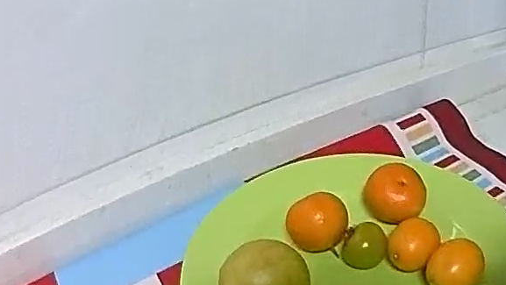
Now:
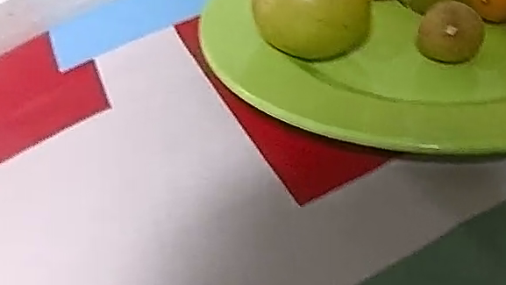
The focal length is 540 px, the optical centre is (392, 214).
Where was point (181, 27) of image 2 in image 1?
[165, 276]
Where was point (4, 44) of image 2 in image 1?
[18, 280]
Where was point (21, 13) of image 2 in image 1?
[29, 255]
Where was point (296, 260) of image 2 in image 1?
out of view
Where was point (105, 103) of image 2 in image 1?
out of view
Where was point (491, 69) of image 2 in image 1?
out of view
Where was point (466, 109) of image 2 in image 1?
out of view
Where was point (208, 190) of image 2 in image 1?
out of view
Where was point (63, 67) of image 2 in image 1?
out of view
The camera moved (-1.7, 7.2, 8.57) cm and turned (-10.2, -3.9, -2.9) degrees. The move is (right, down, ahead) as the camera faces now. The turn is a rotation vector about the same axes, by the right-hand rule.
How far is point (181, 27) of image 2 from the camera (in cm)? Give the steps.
In image 1: (165, 276)
Lens distortion: too large to triangulate
Estimated depth ≈ 26.1 cm
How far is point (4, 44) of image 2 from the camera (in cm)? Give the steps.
In image 1: (18, 280)
Lens distortion: too large to triangulate
Estimated depth ≈ 23.4 cm
